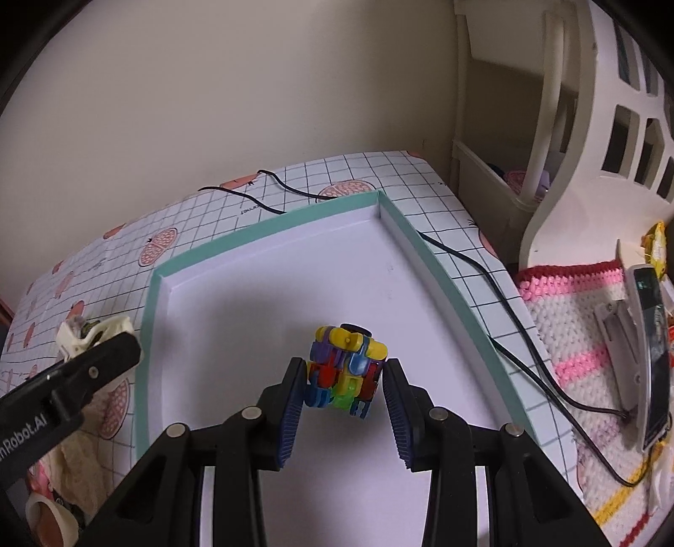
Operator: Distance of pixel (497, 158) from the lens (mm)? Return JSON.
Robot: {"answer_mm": 358}
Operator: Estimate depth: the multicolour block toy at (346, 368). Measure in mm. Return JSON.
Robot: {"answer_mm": 111}
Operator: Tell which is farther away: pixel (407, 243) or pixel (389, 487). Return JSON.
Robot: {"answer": "pixel (407, 243)"}
